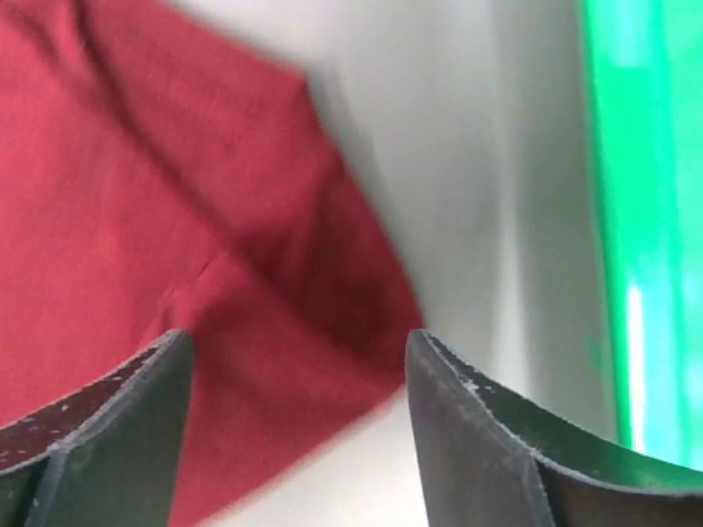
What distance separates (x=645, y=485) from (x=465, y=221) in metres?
0.115

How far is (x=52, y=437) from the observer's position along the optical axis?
7.8 centimetres

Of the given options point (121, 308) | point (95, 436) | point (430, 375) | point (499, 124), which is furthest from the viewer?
point (121, 308)

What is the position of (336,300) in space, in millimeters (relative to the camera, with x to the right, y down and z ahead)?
(-5, 11, 181)

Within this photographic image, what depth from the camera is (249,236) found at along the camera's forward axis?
17.9 cm

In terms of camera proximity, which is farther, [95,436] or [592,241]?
[592,241]

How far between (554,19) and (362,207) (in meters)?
0.072

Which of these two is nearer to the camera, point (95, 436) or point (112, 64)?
point (95, 436)

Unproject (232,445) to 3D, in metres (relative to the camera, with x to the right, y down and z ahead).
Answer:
(-0.037, 0.057, 0.186)

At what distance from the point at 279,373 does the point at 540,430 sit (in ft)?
0.348

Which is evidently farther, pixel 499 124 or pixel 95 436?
pixel 499 124

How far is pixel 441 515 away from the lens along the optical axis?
11.3 centimetres

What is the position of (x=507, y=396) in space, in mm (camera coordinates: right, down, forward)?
(26, 22, 102)

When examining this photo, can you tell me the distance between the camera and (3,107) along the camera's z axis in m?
0.185

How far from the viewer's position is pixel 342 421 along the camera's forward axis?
0.600 feet

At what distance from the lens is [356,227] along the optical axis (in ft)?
0.583

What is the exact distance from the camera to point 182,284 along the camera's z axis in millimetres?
183

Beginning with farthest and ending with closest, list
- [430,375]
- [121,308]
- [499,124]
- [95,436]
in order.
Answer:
[121,308], [499,124], [430,375], [95,436]

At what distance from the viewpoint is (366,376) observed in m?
0.180

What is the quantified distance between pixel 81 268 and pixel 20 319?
3.1 centimetres

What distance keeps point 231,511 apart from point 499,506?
13.5 centimetres

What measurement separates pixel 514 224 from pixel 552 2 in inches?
2.36

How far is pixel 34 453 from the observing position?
0.072 m
